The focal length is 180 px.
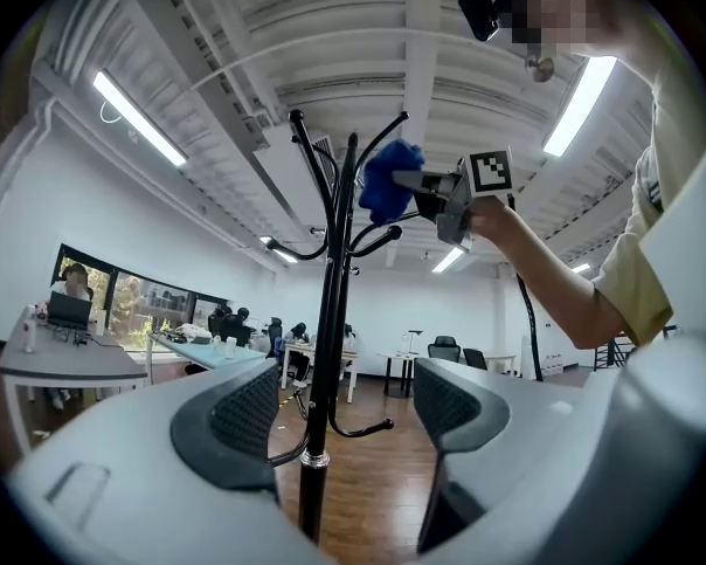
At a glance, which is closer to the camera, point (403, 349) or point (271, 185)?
point (271, 185)

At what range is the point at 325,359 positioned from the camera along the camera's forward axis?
267 mm

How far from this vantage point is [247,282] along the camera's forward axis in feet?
13.474

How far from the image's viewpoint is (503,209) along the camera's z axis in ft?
0.655

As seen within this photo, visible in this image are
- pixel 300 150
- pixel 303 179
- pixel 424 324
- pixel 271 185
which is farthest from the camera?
pixel 424 324

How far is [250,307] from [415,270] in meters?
4.275

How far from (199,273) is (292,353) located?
2.376 meters

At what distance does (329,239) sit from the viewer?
30.8 cm

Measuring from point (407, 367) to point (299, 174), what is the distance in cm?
361.6

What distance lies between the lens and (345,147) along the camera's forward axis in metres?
1.574

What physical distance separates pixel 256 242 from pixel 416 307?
12.854ft

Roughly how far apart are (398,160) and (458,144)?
1.860 meters

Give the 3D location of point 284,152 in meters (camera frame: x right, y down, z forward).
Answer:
(-0.622, -1.192, 1.328)

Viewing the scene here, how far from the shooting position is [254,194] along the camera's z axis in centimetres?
237.9

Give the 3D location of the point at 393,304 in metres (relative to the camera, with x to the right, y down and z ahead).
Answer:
(0.914, 0.505, 3.942)

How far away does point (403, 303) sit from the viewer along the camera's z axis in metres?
3.924

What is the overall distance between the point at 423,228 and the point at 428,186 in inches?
119.07

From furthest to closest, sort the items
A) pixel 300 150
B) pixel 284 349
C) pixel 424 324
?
pixel 424 324, pixel 284 349, pixel 300 150

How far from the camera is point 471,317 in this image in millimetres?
3676

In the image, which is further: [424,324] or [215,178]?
[424,324]

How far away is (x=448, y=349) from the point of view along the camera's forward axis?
2477 millimetres

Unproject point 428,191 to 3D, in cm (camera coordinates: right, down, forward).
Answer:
(11.7, -14.0, 24.3)
